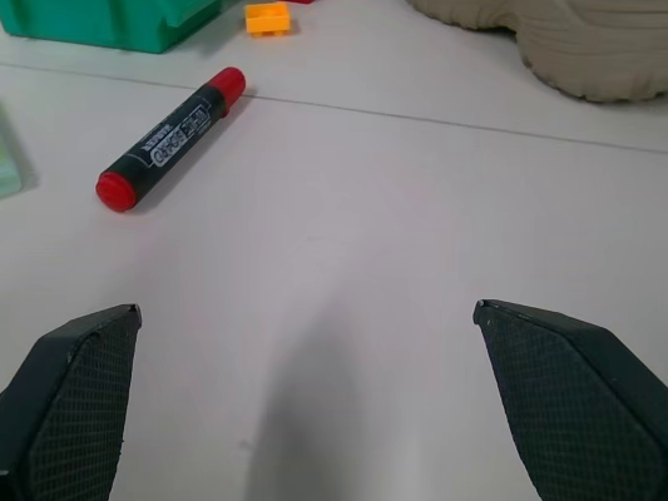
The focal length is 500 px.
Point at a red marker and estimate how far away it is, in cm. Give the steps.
Position in the image: (171, 137)
Edges: (158, 124), (186, 152)
Apparent size = √((186 − 158)² + (152 − 124)²) = 40 px
Actual size ≈ 1.9 cm
Distance from the camera = focal length × actual size / apparent size = 500 × 1.9 / 40 = 23.8 cm
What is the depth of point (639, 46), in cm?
24.8
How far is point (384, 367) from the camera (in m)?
0.151
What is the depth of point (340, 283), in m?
0.176
